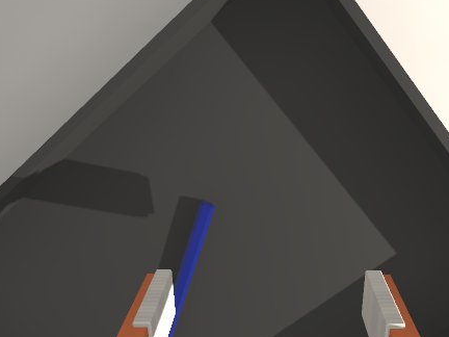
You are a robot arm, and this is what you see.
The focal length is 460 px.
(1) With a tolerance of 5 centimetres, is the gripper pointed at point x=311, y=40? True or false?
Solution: false
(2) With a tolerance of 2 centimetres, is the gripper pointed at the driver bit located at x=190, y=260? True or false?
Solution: false
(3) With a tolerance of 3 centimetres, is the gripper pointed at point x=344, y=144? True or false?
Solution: false
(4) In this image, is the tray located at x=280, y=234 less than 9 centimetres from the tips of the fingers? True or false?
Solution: true
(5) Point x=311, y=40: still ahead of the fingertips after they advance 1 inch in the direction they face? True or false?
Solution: true
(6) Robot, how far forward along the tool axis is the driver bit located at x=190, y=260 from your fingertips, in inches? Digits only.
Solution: 1.8
